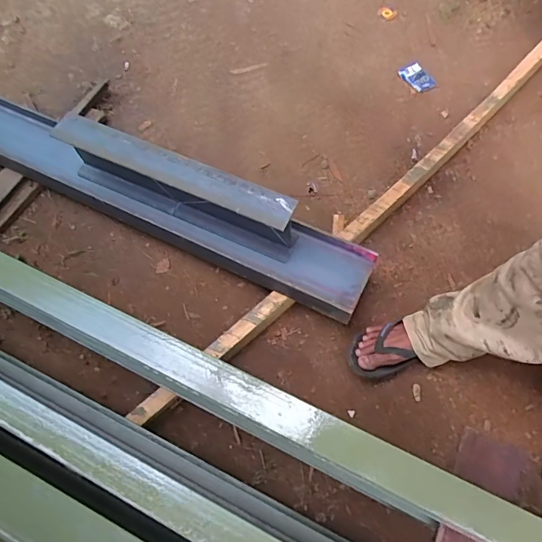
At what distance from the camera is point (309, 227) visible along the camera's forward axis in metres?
1.01

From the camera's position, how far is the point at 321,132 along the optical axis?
128.4 cm

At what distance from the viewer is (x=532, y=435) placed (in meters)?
0.92

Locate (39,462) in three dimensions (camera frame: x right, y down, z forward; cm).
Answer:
(-32.5, 26.9, 63.4)

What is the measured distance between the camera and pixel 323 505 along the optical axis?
2.940 feet

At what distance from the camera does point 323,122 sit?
130.2 centimetres

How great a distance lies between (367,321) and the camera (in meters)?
1.04

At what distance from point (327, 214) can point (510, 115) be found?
0.62m

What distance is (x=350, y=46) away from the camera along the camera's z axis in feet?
4.71

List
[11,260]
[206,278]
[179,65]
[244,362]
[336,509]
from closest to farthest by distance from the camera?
[11,260] → [336,509] → [244,362] → [206,278] → [179,65]

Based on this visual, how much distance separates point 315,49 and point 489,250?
82.7 centimetres

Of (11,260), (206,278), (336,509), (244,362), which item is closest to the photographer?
(11,260)

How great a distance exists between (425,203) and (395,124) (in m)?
0.27

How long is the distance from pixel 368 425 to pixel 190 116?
3.174ft

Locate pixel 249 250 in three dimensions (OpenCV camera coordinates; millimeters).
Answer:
(-48, -44, 994)

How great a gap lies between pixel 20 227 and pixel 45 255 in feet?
0.38

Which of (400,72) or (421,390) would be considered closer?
(421,390)

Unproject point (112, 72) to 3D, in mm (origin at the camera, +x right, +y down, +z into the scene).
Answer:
(-503, -634, 1435)

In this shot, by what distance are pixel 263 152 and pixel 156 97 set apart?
381 mm

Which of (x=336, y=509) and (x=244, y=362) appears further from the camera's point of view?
(x=244, y=362)

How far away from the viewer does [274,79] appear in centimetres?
138.6

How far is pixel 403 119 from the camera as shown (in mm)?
1283

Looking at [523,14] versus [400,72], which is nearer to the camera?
[400,72]
